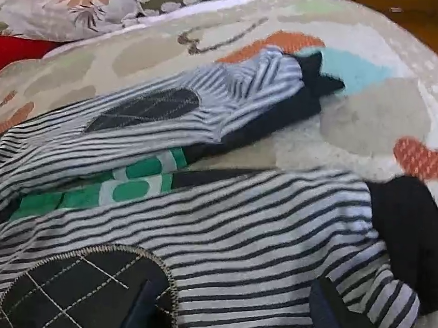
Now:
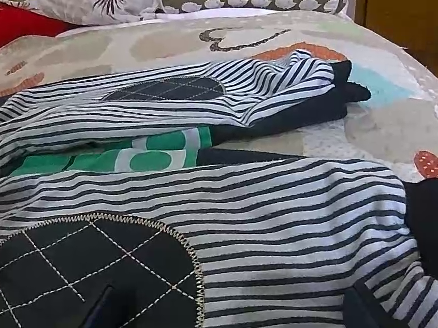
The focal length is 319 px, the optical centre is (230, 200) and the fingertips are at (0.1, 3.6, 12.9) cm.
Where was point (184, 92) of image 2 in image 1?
[161, 109]
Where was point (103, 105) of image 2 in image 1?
[83, 139]
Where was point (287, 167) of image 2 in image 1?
[251, 182]
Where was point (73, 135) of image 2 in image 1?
[59, 174]
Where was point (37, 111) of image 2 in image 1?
[26, 151]
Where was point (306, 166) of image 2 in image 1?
[269, 178]
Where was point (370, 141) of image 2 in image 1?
[347, 135]
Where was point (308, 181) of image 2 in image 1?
[271, 192]
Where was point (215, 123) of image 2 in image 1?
[187, 144]
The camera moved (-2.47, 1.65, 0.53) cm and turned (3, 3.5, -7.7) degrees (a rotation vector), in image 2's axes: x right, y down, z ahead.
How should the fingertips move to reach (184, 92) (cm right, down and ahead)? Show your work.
Match in image 1: (161, 109)
Lens distortion: small
Without the rotation = (161, 109) rotated by (-3, -3.5, 7.7) degrees = (153, 116)
Parallax in x = 153 - 184 = -31 px
Pixels from centre = 153 - 230 = -77 px
Depth = (focal length * move right - pixels from centre * move ahead) / parallax = (319 * (-2.47) - (-77) * 0.53) / (-31) = (-787.93 - (-40.81)) / (-31) = -747.12 / (-31) = 24.1 cm
Right of the camera: about -3.6 cm
Down from the camera: about -8.5 cm
Offset = (right, down, depth) - fingertips = (-3.6, -8.5, 24.1) - (0.1, 3.6, 12.9) = (-3.7, -12.1, 11.2) cm
Between the fingers? no
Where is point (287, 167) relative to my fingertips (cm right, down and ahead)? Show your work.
Match in image 1: (251, 182)
Lens distortion: small
Without the rotation = (251, 182) rotated by (-3, -3.5, 7.7) degrees = (233, 200)
Parallax in x = 233 - 287 = -54 px
Pixels from centre = 233 - 230 = 3 px
Depth = (focal length * move right - pixels from centre * move ahead) / parallax = (319 * (-2.47) - 3 * 0.53) / (-54) = (-787.93 - 1.59) / (-54) = -789.52 / (-54) = 14.6 cm
Right of the camera = (x - centre x) * depth / focal length = (287 - 230) * 14.6 / 319 = 2.6 cm
Down from the camera = (y - centre y) * depth / focal length = (167 - 200) * 14.6 / 319 = -1.5 cm
Offset = (right, down, depth) - fingertips = (2.6, -1.5, 14.6) - (0.1, 3.6, 12.9) = (2.5, -5.1, 1.7) cm
Between the fingers? no
